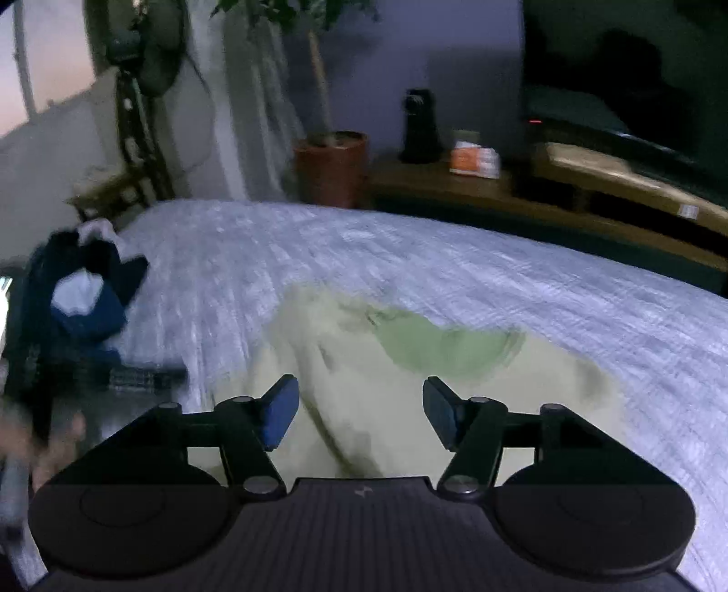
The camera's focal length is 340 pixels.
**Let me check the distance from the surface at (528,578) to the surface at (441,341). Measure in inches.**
10.7 inches.

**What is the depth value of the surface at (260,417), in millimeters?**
97 millimeters.

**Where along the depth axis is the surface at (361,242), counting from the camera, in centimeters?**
44.0 centimeters.

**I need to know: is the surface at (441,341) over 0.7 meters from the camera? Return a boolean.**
False

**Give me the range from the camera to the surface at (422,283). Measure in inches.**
14.4 inches.

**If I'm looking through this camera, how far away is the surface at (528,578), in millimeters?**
32 millimeters.

